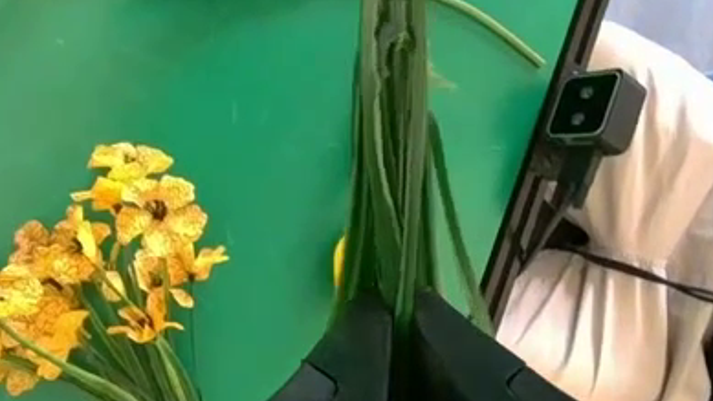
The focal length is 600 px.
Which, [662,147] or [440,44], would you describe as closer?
[440,44]

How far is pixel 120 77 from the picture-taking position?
0.290 meters

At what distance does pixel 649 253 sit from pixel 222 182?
59.5 centimetres

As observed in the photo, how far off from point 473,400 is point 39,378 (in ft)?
0.909

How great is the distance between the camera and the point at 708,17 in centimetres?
187.4

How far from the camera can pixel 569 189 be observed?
1.231 feet

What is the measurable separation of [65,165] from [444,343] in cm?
25.5

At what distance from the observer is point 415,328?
0.086m

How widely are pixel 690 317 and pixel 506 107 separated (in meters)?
0.469

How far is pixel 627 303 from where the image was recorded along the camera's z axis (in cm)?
68.0

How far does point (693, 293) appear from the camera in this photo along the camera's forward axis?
71.4 centimetres

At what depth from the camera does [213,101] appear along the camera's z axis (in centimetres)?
31.0

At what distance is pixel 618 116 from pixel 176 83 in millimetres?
252

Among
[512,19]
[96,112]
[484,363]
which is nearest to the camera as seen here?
[484,363]

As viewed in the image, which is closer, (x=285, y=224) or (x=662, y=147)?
(x=285, y=224)

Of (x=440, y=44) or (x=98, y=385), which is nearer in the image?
(x=98, y=385)

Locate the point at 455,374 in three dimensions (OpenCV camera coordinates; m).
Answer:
(0.012, 0.021, 0.071)

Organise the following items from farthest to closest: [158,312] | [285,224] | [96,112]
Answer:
[285,224]
[96,112]
[158,312]

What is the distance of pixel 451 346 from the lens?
0.079 meters

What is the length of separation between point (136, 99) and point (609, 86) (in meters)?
0.269

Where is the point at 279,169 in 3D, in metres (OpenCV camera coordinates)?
(-0.043, -0.017, 0.327)

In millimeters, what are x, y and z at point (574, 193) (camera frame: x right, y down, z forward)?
(133, -4, 373)

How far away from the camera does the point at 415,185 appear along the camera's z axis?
102 millimetres
